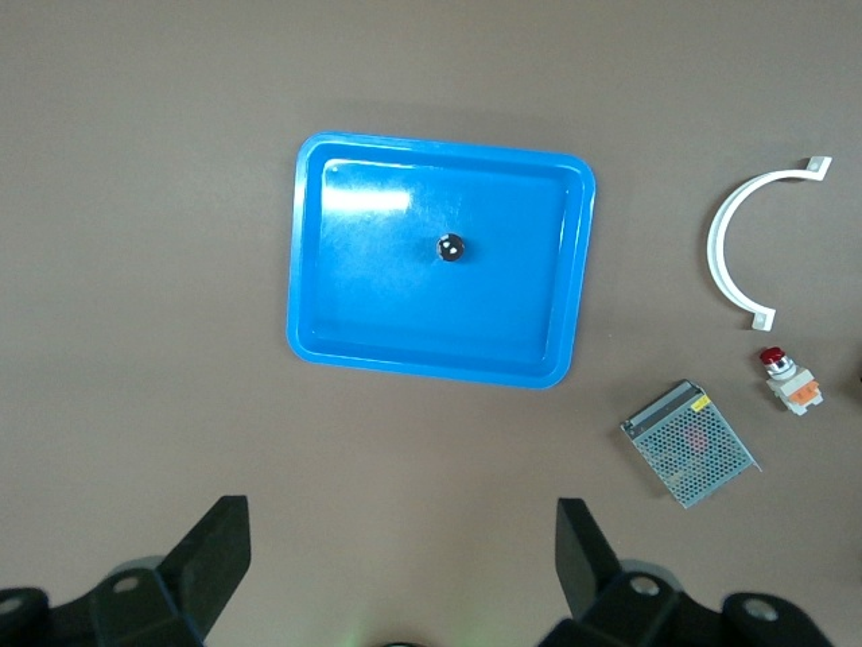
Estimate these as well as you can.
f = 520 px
Q1. In the picture, would the white C-shaped clamp at <818, 165> be moved right or left to get to the blue-topped button at <438, 255>?
A1. Left

Q2. For grasp planning: is the width of the blue-topped button at <438, 255> more than 30 in?
A2. Nope

